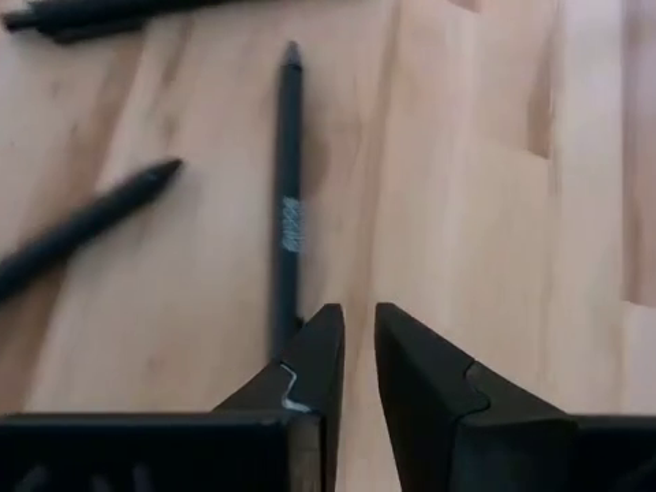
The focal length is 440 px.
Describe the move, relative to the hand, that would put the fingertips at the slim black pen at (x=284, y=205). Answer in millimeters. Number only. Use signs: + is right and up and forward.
[-25, 18, 51]

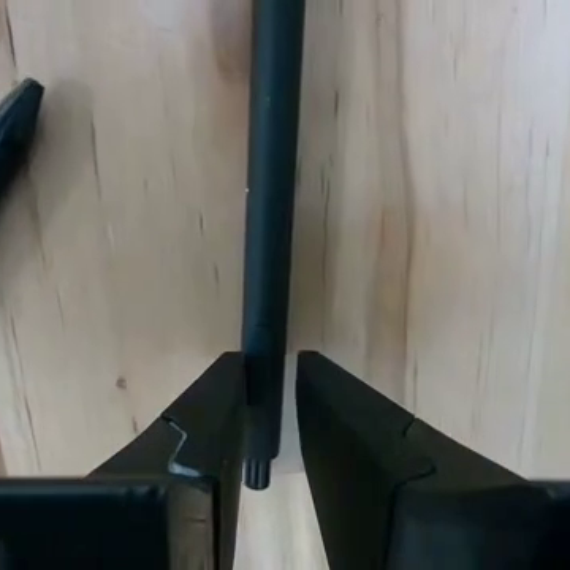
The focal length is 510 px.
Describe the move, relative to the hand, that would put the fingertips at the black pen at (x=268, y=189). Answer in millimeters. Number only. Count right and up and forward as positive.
[-3, 40, 4]

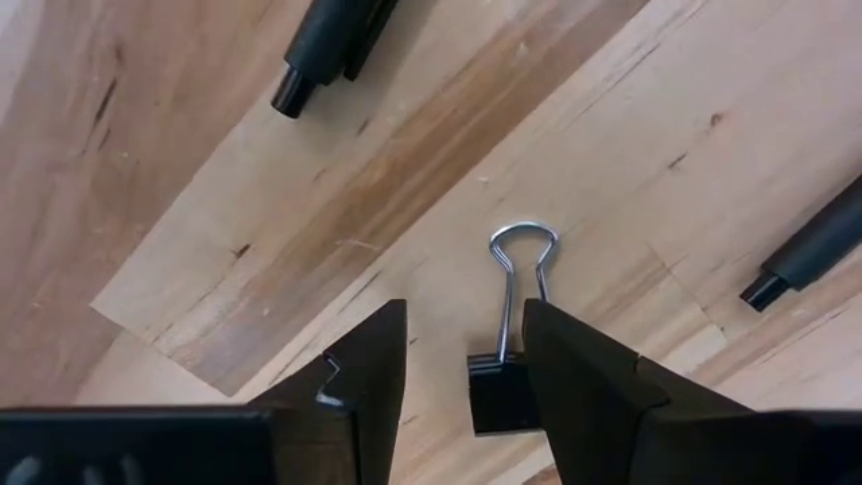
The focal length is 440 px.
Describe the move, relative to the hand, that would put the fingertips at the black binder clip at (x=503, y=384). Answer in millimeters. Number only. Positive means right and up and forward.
[8, -18, 0]

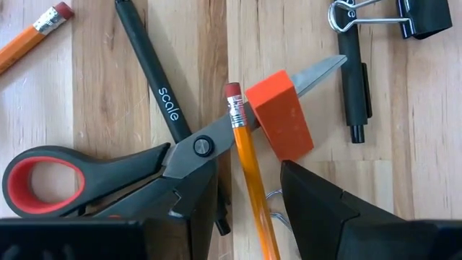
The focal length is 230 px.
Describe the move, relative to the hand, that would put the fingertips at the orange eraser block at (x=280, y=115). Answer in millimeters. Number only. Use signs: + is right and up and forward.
[11, 27, 5]

